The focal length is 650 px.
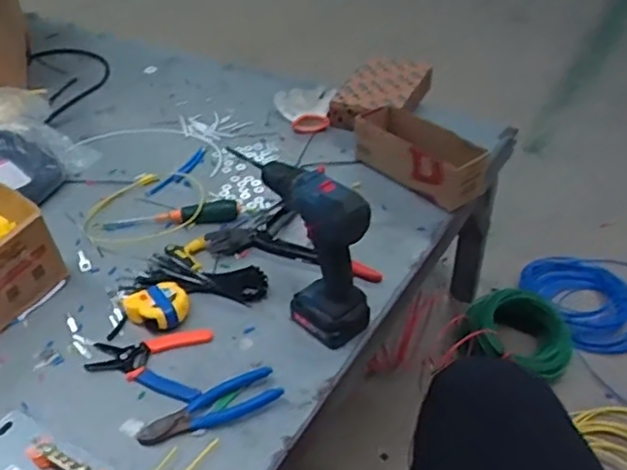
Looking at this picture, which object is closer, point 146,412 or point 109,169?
point 146,412

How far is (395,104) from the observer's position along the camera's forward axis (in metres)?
1.39

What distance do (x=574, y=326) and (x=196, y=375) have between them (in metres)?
1.07

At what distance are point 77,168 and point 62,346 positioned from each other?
0.47 m

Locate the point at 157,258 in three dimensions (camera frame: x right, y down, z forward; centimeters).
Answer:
(-23.3, 3.6, 97.0)

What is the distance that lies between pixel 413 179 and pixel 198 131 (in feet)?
1.54

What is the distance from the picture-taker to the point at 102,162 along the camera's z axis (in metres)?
1.25

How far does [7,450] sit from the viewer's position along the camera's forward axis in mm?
730

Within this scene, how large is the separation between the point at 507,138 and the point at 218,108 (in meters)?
0.64

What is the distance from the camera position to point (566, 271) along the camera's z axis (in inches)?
72.55

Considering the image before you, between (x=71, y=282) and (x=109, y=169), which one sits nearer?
(x=71, y=282)

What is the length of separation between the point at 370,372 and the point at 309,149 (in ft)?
1.59

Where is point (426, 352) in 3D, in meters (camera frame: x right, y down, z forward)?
(0.256, 0.265, 1.461)

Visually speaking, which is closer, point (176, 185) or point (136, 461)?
point (136, 461)

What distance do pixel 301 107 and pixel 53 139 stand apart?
20.37 inches

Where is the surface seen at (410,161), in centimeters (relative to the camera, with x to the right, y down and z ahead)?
(17.2, -13.0, 114.3)

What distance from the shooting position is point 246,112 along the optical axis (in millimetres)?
1398

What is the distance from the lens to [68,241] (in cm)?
104.3

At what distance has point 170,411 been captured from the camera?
0.77 m

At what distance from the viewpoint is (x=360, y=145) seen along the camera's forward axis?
124.7 cm

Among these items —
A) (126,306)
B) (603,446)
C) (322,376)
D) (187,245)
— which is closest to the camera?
(322,376)

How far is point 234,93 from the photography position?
4.806ft

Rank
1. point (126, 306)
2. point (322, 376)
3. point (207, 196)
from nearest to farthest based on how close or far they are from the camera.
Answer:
point (322, 376), point (126, 306), point (207, 196)
